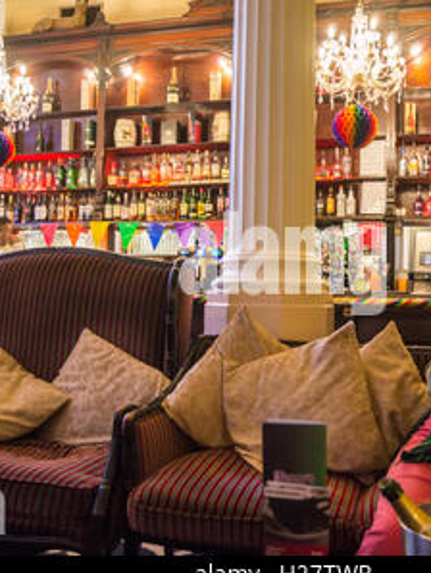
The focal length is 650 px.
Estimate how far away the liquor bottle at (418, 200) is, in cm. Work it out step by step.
Endpoints: (419, 187), (417, 216)
True size: about 27.5 cm
Apparent size = sqrt((419 - 417)^2 + (216 - 187)^2) = 29 px
Depth = focal length * true size / apparent size = 650 * 27.5 / 29 = 616.4 cm
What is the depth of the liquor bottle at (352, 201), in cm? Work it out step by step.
Endpoints: (351, 187), (351, 216)
True size: about 28.0 cm
Apparent size = 216 - 187 = 29 px
Depth = focal length * true size / apparent size = 650 * 28.0 / 29 = 627.6 cm
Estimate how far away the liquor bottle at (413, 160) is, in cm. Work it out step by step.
Endpoints: (412, 147), (414, 177)
True size: about 28.1 cm
Apparent size = sqrt((414 - 412)^2 + (177 - 147)^2) = 30 px
Depth = focal length * true size / apparent size = 650 * 28.1 / 30 = 608.8 cm
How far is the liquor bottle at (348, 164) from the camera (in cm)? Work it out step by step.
Endpoints: (347, 148), (347, 178)
True size: about 29.5 cm
Apparent size = 178 - 148 = 30 px
Depth = focal length * true size / apparent size = 650 * 29.5 / 30 = 639.2 cm
